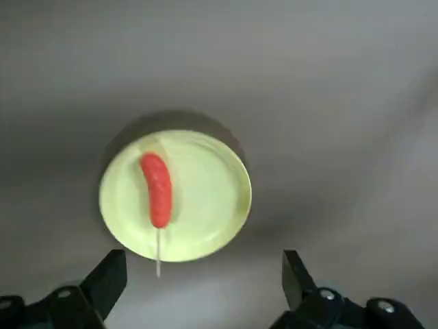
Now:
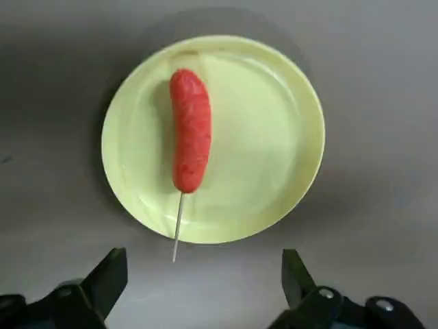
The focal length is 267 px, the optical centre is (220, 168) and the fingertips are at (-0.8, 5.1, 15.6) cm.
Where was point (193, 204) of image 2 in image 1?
[168, 234]
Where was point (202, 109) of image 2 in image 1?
[163, 176]
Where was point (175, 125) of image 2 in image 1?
[147, 186]
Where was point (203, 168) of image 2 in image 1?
[169, 212]
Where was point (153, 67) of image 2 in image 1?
[130, 151]
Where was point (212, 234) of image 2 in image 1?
[184, 254]
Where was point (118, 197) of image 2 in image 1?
[113, 233]
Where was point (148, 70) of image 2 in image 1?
[127, 154]
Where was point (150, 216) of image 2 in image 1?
[137, 245]
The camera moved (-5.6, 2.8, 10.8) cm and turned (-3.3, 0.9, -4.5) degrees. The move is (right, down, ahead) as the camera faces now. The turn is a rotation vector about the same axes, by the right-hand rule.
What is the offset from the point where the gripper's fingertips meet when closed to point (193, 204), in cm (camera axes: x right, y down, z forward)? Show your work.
Same point in image 1: (168, 234)
Lens distortion: small
Without the rotation = (168, 234) rotated by (3.3, -0.9, 4.5) degrees = (160, 214)
Shift in x = 160 - 193 = -33 px
Pixels from centre = 160 - 220 = -60 px
Depth = (focal length * move right - pixels from centre * move ahead) / shift = (267 * (-5.6) - (-60) * 10.8) / (-33) = (-1495.2 - (-648)) / (-33) = -847.2 / (-33) = 25.7 cm
Right of the camera = (x - centre x) * depth / focal length = (193 - 220) * 25.7 / 267 = -2.6 cm
Down from the camera = (y - centre y) * depth / focal length = (204 - 168) * 25.7 / 267 = 3.5 cm
From the fingertips = (right, down, depth) - fingertips = (-2.6, 3.5, 25.7) - (-0.8, 5.1, 15.6) = (-1.8, -1.6, 10.1) cm
Is that point where the fingertips would close? no
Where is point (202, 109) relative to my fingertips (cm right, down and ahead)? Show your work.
Same point in image 1: (163, 176)
Lens distortion: small
Without the rotation = (163, 176) rotated by (3.3, -0.9, 4.5) degrees = (159, 156)
Shift in y = 156 - 109 = 47 px
Pixels from centre = 156 - 168 = -12 px
Depth = (focal length * move down - pixels from centre * move ahead) / shift = (267 * 2.8 - (-12) * 10.8) / 47 = (747.6 - (-129.6)) / 47 = 877.2 / 47 = 18.7 cm
Right of the camera = (x - centre x) * depth / focal length = (202 - 220) * 18.7 / 267 = -1.3 cm
Down from the camera = (y - centre y) * depth / focal length = (109 - 168) * 18.7 / 267 = -4.1 cm
From the fingertips = (right, down, depth) - fingertips = (-1.3, -4.1, 18.7) - (-0.8, 5.1, 15.6) = (-0.5, -9.2, 3.1) cm
Is that point where the fingertips would close? no
